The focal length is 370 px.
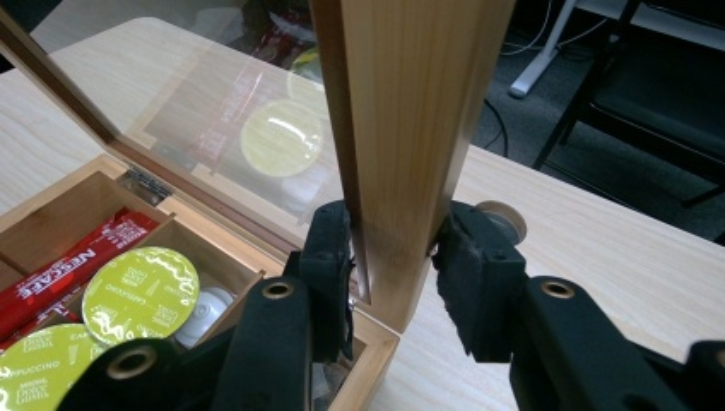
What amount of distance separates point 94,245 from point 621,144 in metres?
1.647

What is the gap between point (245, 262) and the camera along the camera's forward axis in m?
0.203

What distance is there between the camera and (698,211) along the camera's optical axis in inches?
47.38

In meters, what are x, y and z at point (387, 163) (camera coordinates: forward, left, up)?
(0.072, -0.005, 0.008)

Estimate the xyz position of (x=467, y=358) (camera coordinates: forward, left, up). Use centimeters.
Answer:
(25.1, -7.2, -10.4)

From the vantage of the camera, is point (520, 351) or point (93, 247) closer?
point (520, 351)

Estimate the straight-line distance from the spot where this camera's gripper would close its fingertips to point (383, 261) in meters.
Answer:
0.011

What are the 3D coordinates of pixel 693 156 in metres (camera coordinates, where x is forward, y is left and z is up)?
(0.768, -0.690, 0.101)

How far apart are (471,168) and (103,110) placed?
0.982 feet

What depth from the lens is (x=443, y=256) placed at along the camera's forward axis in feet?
0.312

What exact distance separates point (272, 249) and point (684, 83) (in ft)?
3.643

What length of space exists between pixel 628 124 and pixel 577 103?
125 millimetres

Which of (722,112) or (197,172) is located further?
(722,112)

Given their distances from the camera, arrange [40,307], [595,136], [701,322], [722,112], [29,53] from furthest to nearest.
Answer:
[595,136], [722,112], [701,322], [40,307], [29,53]

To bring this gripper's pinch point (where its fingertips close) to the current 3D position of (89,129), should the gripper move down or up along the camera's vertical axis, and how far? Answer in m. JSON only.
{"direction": "up", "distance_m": 0.053}

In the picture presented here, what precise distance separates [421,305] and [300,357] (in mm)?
233

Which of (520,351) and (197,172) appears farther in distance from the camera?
(197,172)

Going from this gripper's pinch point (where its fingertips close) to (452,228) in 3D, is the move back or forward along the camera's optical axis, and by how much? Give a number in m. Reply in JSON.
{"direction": "back", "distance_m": 0.023}

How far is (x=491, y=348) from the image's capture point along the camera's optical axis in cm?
7.8

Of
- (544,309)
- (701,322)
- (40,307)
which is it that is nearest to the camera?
(544,309)

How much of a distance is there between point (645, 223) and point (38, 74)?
45.1 centimetres

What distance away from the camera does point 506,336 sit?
7.6 centimetres

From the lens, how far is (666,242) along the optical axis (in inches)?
12.71

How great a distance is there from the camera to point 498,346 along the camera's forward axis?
0.256 feet

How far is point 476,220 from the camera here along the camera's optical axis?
0.092m

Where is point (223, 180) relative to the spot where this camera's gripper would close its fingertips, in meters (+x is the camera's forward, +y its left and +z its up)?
(0.098, 0.087, 0.020)

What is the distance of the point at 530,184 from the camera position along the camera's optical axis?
358mm
